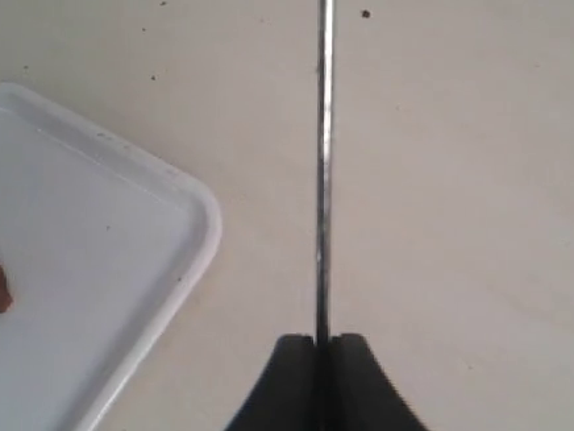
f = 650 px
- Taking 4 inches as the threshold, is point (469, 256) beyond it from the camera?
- Yes.
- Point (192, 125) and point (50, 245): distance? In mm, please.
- They're about 88 millimeters apart.
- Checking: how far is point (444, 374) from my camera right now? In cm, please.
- About 23.6 centimeters.
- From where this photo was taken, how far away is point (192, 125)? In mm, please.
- It's roughly 322 millimeters from the lens.
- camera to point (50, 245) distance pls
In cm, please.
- It's roughly 31.4 centimeters from the lens.
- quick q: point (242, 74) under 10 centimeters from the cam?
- No.
